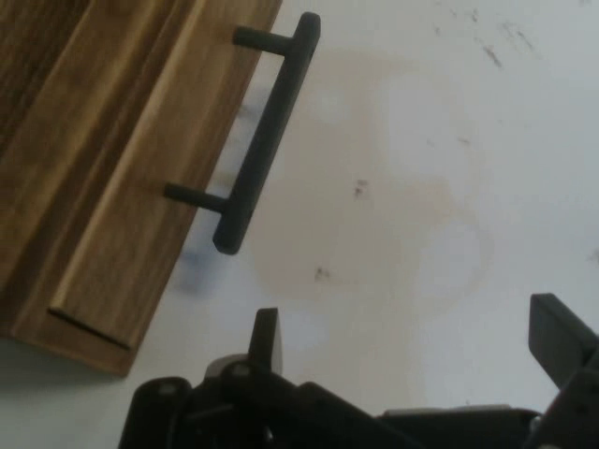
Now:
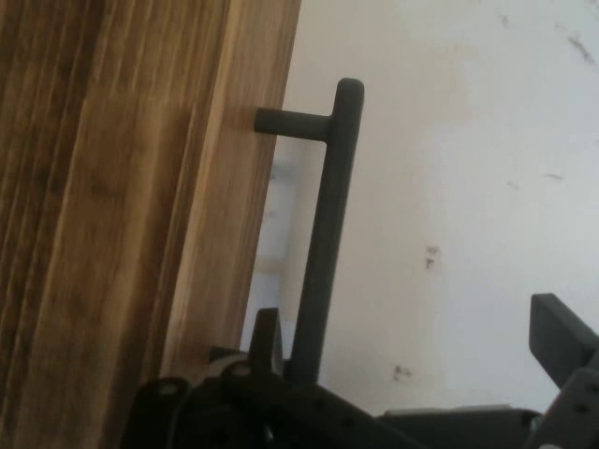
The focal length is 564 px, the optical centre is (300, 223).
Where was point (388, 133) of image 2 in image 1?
[339, 94]
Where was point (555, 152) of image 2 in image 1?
[466, 124]
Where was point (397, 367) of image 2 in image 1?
[319, 269]
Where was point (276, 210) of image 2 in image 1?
[239, 139]
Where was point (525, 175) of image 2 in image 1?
[442, 137]
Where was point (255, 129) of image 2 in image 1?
[234, 42]
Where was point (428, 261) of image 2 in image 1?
[357, 190]
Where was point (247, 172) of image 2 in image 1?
[221, 70]
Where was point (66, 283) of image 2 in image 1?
[69, 65]
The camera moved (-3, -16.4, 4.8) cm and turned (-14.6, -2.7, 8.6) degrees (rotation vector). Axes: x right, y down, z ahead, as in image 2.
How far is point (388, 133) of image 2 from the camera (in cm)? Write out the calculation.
Same point in image 1: (339, 94)
Lens distortion: small
With the camera's turn undone = (339, 94) rotated by (14.6, 2.7, -8.6) degrees = (338, -78)
Disparity in y = -78 - 133 = -211 px
Pixels from centre = -78 - 223 = -301 px
Depth = (focal length * move down - pixels from centre * move ahead) / disparity = (564 * (-16.4) - (-301) * 4.8) / (-211) = (-9249.6 - (-1444.8)) / (-211) = -7804.8 / (-211) = 37.0 cm
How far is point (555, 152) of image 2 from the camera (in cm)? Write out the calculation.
Same point in image 1: (466, 124)
Lens distortion: small
With the camera's turn undone = (466, 124) rotated by (14.6, 2.7, -8.6) degrees = (482, -67)
Disparity in y = -67 - 152 = -219 px
Pixels from centre = -67 - 223 = -290 px
Depth = (focal length * move down - pixels from centre * move ahead) / disparity = (564 * (-16.4) - (-290) * 4.8) / (-219) = (-9249.6 - (-1392)) / (-219) = -7857.6 / (-219) = 35.9 cm
